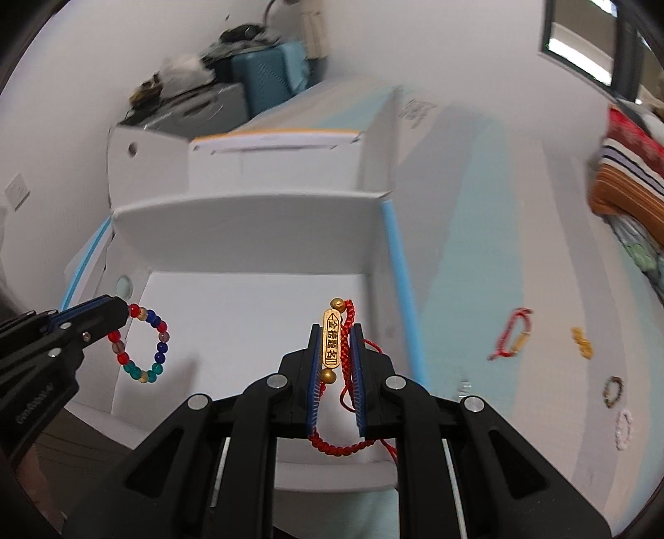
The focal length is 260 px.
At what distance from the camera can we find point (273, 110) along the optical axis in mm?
757

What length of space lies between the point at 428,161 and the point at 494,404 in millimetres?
541

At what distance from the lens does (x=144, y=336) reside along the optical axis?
251 millimetres

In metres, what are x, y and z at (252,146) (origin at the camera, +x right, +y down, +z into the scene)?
(-0.160, -0.228, 0.412)

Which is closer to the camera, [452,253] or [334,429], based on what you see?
[334,429]

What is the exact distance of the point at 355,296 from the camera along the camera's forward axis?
30.2 centimetres

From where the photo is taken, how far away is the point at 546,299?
0.30 m

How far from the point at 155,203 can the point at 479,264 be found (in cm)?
43.8

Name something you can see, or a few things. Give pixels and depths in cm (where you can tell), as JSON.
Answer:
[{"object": "red cord bracelet", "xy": [354, 448]}, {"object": "pale beaded bracelet", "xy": [623, 429]}, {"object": "open white box", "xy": [257, 315], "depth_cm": 28.2}, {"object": "dark beaded ring", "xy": [613, 391]}, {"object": "gold bar charm", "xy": [331, 340], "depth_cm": 11.6}]

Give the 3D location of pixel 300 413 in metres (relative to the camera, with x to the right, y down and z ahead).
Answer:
(-0.012, 0.043, 0.068)

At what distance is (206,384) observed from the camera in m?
0.23

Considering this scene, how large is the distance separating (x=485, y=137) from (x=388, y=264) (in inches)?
32.08

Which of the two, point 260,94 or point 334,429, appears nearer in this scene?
point 334,429

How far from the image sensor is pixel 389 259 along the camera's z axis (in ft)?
0.68

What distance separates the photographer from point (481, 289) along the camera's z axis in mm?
314

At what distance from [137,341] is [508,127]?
1.30 meters

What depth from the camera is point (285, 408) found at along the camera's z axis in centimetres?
7.0
